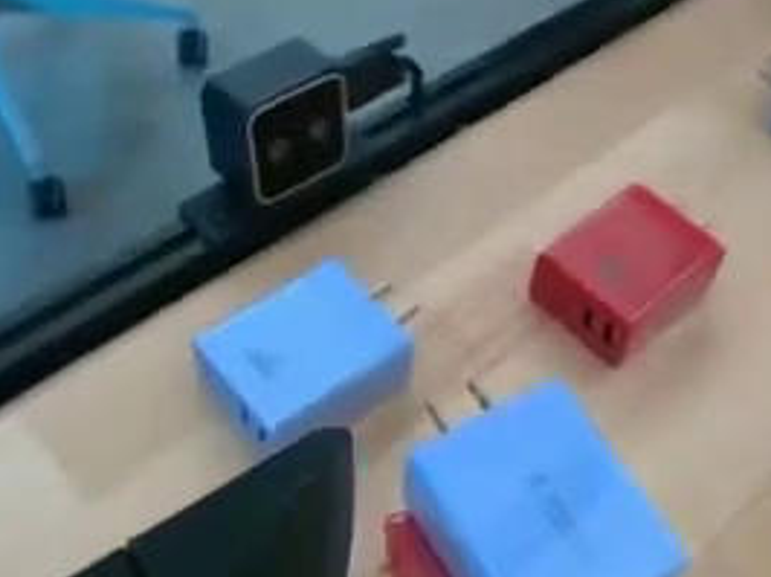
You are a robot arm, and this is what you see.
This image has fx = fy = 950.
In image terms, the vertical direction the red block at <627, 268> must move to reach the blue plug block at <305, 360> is down.
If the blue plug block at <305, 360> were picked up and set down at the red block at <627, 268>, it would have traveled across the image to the right.
